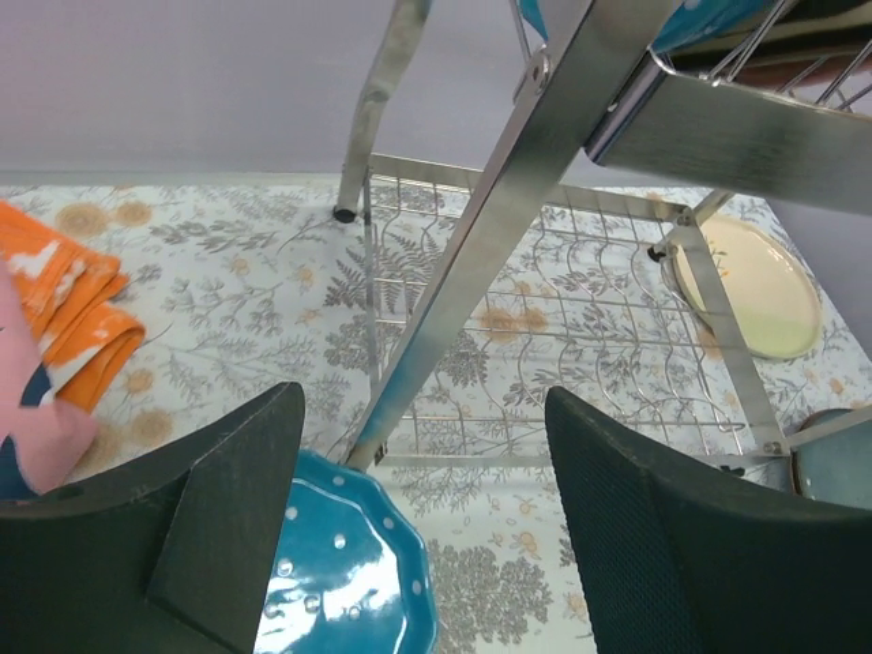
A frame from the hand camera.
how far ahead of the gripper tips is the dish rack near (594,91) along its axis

Along where the gripper points, the separation between its tips and the dish rack near (594,91) is 45 millimeters.

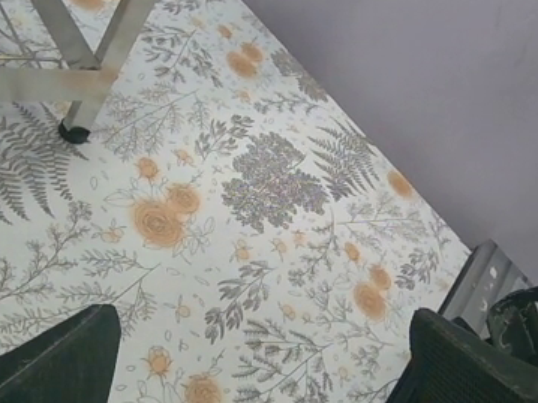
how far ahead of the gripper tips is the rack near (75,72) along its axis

Along where the gripper points, the separation between its tips and the rack near (75,72) is 259 millimeters.

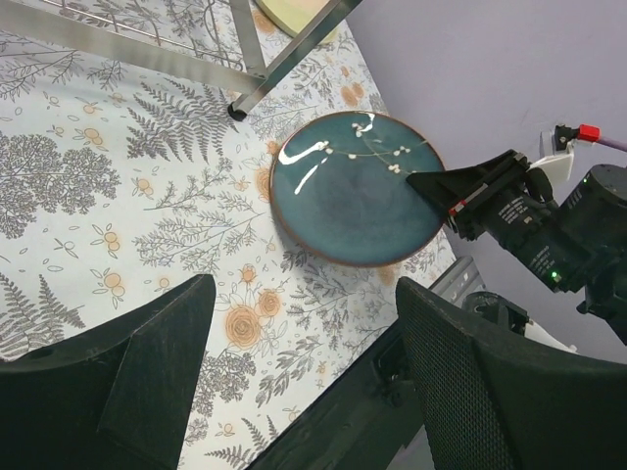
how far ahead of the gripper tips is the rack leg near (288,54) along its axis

Along where the gripper points, the separation between its tips and the rack leg near (288,54) is 297 millimeters.

